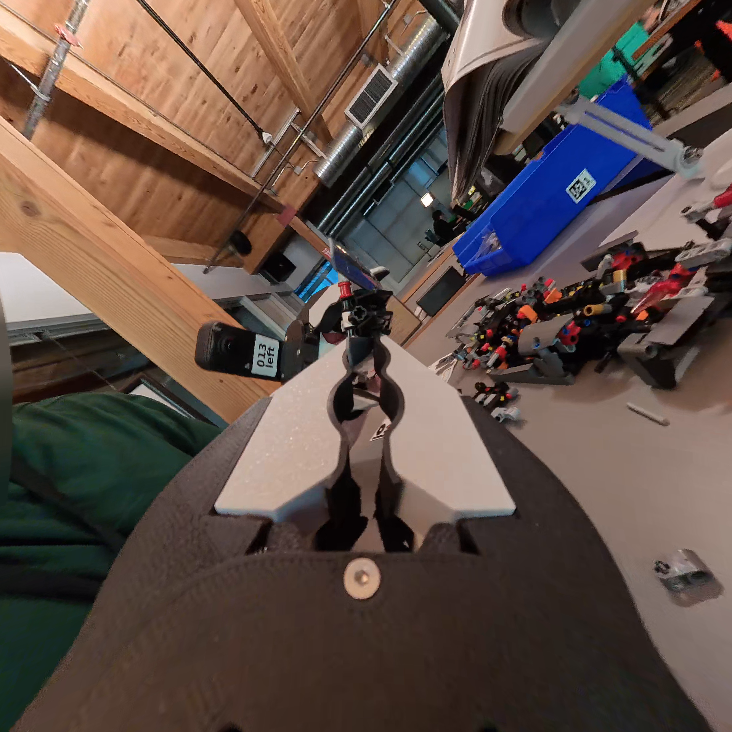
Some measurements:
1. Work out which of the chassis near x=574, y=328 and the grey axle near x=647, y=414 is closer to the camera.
the grey axle
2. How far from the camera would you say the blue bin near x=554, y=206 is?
approximately 488 mm
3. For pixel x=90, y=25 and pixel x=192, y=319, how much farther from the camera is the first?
approximately 1199 mm
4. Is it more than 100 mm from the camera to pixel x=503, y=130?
yep
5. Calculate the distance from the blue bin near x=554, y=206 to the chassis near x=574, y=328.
approximately 383 mm
